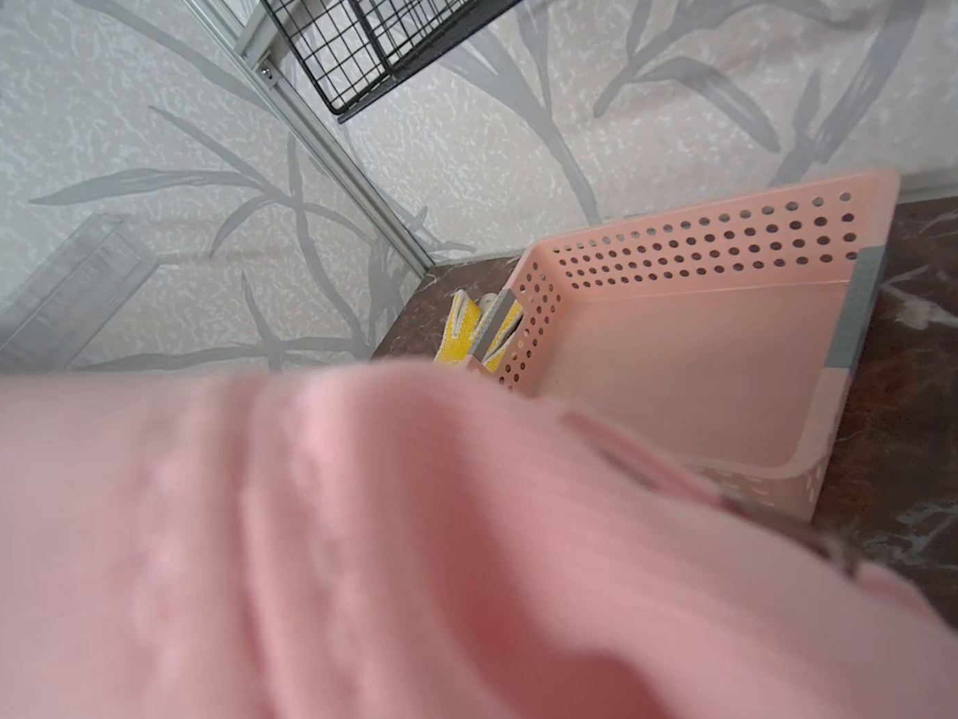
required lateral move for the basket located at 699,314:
Right
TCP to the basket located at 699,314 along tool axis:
13.5 inches
